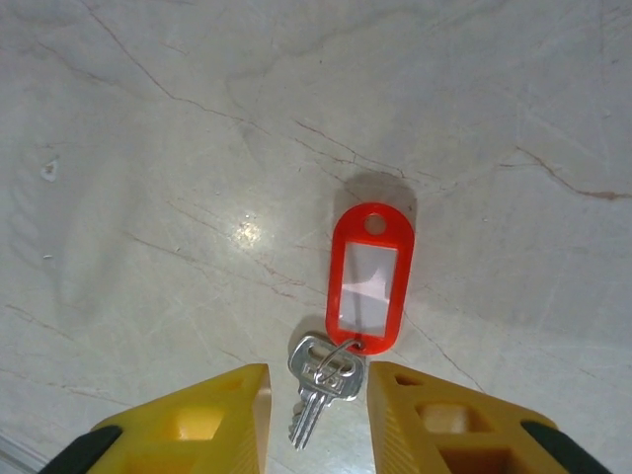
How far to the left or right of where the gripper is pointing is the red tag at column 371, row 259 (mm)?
Right 15 millimeters
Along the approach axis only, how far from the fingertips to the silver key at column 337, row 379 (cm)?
2.8 centimeters
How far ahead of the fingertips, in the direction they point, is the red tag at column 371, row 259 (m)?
0.028 meters
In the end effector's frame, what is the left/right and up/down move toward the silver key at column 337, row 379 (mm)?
Right 7 millimeters / down 28 millimeters
